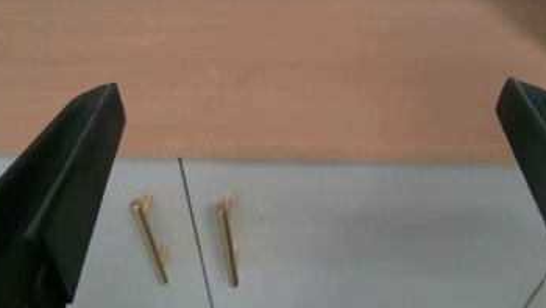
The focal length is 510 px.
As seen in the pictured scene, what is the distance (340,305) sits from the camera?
67.8 centimetres

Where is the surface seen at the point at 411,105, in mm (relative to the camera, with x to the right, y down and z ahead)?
(126, -44, 462)

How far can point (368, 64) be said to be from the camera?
505 mm

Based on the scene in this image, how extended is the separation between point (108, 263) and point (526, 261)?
476mm

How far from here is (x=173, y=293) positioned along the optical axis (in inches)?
25.74

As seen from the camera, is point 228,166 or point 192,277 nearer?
point 228,166

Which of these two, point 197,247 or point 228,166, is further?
point 197,247

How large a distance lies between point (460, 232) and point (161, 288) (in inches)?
14.28

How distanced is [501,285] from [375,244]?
0.652ft

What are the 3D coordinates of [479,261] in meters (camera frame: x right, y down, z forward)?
(0.233, 0.121, 0.579)

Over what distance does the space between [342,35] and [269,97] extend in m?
0.127

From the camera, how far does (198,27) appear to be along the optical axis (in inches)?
21.78

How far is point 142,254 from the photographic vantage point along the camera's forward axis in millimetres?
566

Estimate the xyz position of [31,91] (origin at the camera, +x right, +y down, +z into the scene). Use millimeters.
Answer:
(-230, -60, 482)

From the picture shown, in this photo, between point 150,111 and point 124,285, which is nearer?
point 150,111

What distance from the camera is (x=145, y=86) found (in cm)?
48.5

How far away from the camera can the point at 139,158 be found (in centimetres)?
43.0

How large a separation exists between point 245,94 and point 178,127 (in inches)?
2.81

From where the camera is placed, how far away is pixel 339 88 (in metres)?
0.481

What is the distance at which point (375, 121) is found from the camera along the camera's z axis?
45.0 cm

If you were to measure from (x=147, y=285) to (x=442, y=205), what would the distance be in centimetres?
36.6
